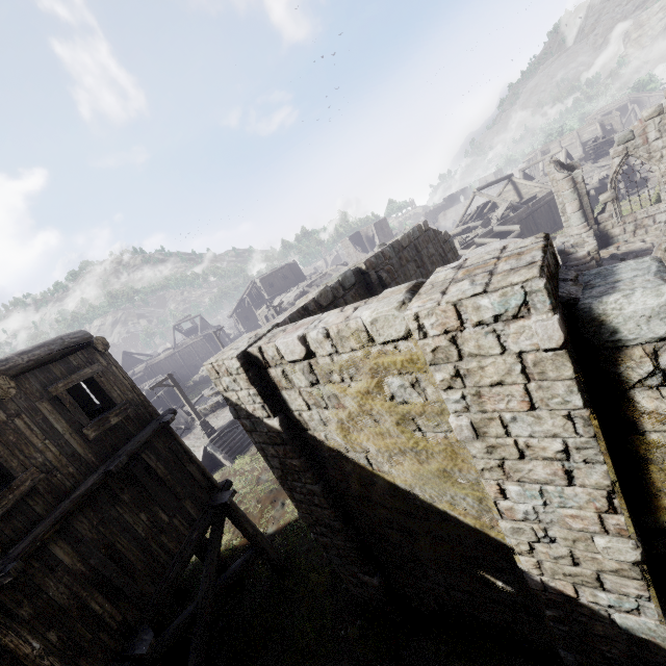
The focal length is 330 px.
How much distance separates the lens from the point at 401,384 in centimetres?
446

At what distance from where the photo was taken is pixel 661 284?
261 centimetres

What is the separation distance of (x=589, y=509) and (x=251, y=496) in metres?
15.4

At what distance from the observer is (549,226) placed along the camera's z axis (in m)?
30.8

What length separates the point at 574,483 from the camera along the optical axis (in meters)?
3.43

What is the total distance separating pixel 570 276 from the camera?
3381 mm

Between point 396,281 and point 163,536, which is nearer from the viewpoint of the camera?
point 163,536

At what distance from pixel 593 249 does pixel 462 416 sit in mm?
14705

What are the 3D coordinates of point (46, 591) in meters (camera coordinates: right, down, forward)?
(-4.88, 4.40, 5.67)

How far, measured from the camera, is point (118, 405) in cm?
820

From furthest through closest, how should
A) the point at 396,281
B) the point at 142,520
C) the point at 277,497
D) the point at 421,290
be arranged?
the point at 277,497
the point at 396,281
the point at 142,520
the point at 421,290

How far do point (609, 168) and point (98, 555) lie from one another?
154ft

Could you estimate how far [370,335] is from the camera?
4324 mm

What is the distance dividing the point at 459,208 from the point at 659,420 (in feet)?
283

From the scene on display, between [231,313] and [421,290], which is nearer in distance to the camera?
[421,290]

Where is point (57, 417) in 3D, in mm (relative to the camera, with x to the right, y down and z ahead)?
(-5757, 1774, 6965)

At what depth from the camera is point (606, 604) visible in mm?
4008

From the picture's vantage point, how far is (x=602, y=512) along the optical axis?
344cm

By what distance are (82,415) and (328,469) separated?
18.3 feet

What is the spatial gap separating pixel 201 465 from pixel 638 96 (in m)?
99.2

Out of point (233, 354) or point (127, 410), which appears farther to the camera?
point (127, 410)

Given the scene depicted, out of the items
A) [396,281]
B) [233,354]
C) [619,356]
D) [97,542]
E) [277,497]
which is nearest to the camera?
[619,356]

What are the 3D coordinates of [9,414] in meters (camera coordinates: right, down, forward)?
(-6.11, 1.54, 6.29)
